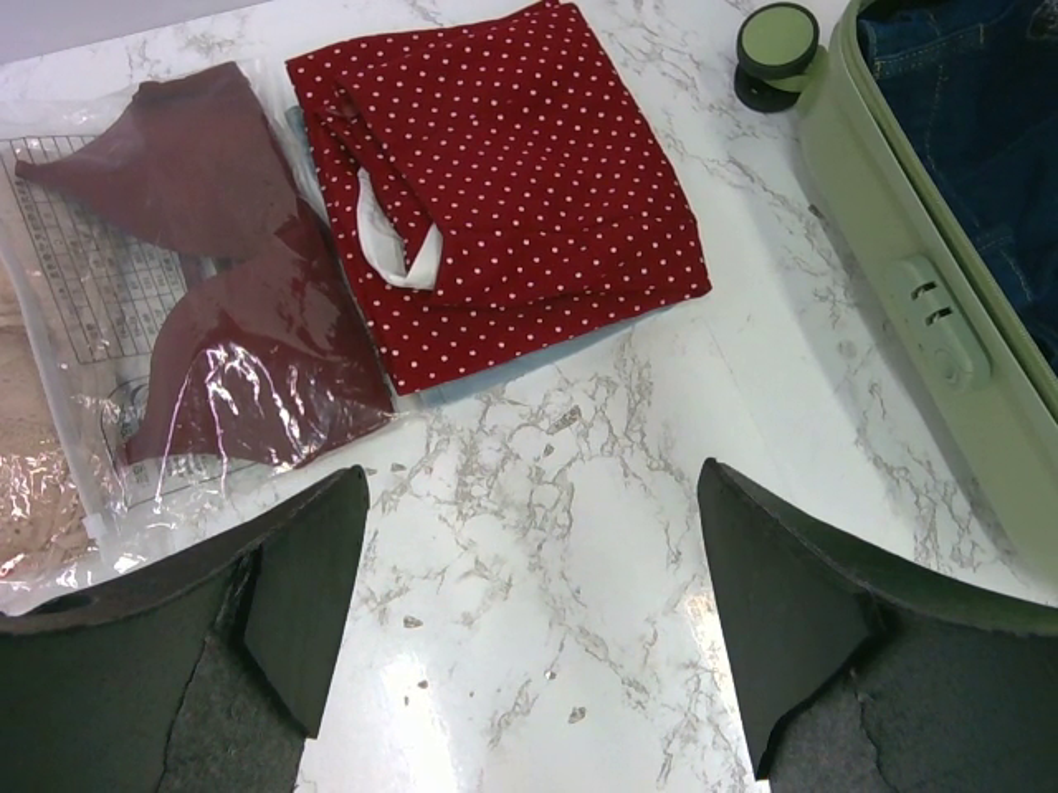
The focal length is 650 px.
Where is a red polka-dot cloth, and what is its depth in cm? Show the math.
Pixel: (501, 132)
Edges: (334, 232), (646, 125)
Apparent span = sqrt((646 - 334)^2 + (232 - 125)^2) = 330 px
True span ≈ 21.0 cm
Depth = focal length * true span / apparent span = 650 * 21.0 / 330 = 41.4 cm
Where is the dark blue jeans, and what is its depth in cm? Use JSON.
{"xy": [964, 70], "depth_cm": 38.9}
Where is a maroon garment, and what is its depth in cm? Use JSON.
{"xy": [266, 372], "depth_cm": 38.0}
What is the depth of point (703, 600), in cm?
37.3
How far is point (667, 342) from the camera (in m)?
0.423
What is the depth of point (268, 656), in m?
0.095
